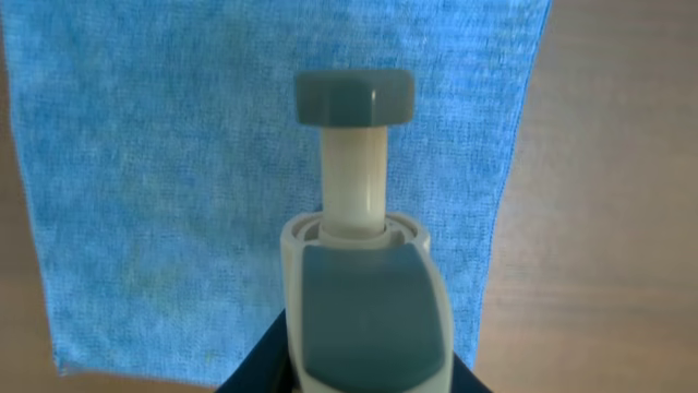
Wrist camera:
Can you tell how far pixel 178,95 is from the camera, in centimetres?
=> About 20 centimetres.
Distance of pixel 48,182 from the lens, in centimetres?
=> I'd estimate 22 centimetres.
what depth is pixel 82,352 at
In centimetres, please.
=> Approximately 25 centimetres.
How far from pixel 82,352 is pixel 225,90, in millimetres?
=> They're about 216 millimetres apart.
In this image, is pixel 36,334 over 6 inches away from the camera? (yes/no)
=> yes
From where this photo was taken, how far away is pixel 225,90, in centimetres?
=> Somewhere near 20 centimetres.
